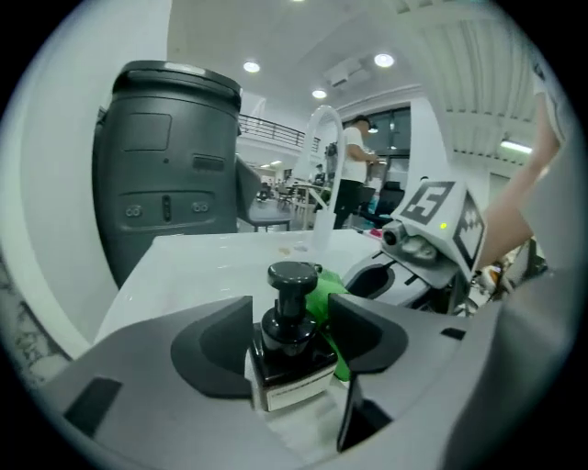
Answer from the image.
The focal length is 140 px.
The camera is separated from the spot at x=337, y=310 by 77 millimeters.
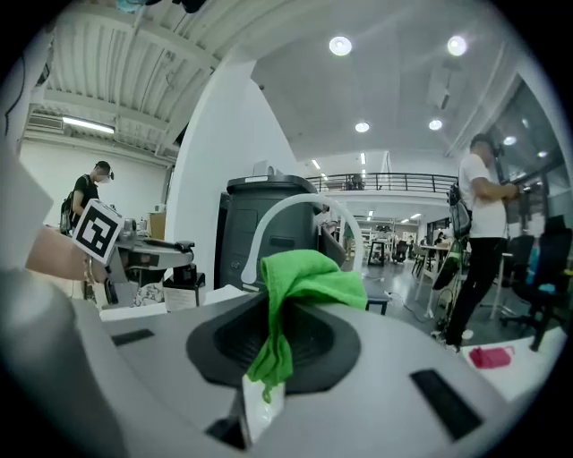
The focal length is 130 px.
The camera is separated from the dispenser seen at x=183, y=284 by 199 millimeters.
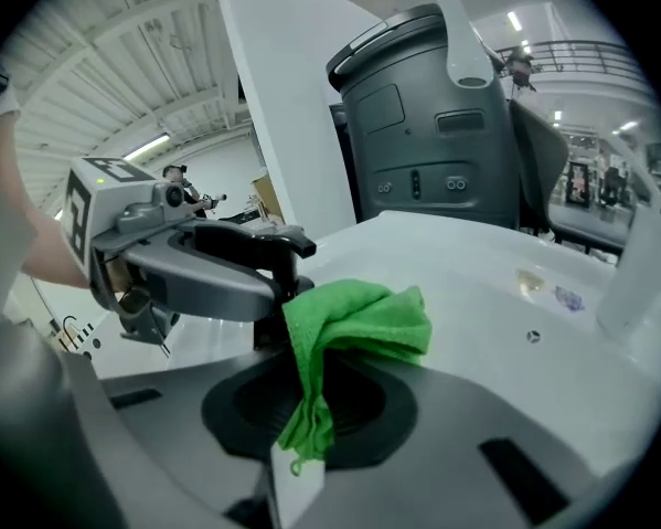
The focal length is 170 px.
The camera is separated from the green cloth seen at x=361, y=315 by 103 millimeters.
